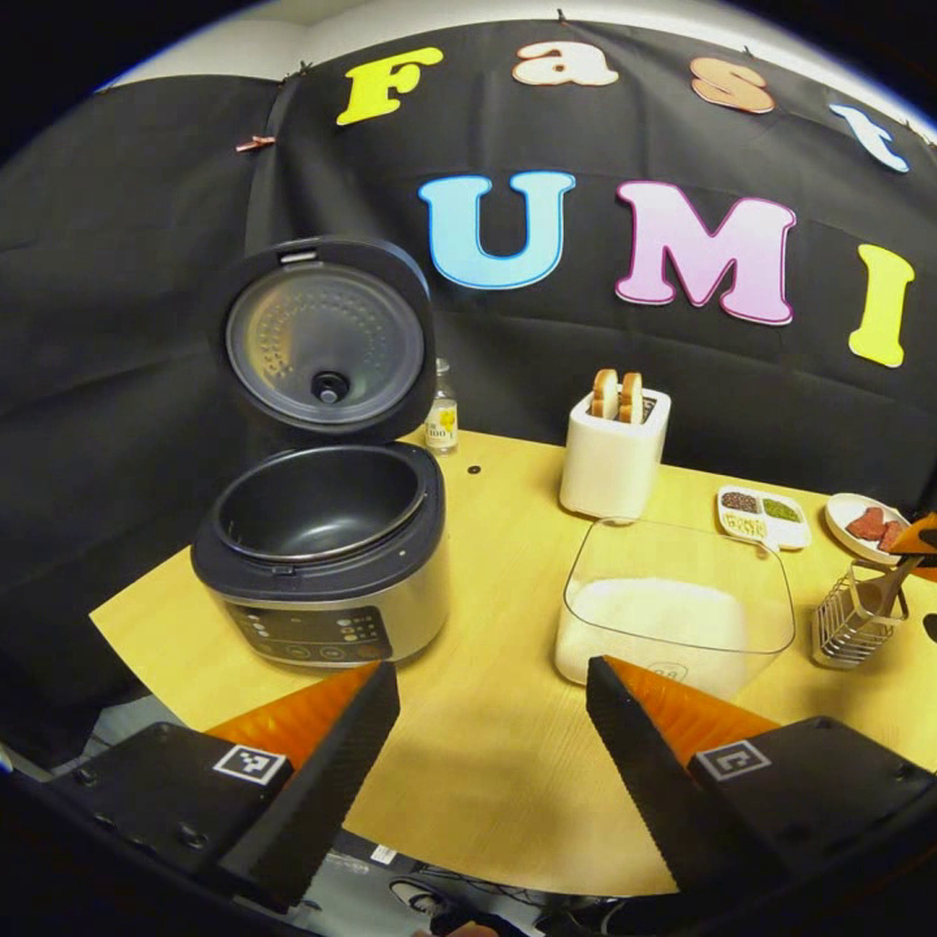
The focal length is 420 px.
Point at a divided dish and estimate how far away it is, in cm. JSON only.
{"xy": [763, 516], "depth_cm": 55.4}
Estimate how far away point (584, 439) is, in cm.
53.2
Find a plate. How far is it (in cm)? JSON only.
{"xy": [847, 514], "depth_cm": 52.5}
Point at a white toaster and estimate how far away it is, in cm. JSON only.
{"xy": [614, 452], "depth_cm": 51.8}
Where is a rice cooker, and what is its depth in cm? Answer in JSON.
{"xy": [323, 553], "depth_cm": 28.1}
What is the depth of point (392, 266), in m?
0.302
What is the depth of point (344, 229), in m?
0.782
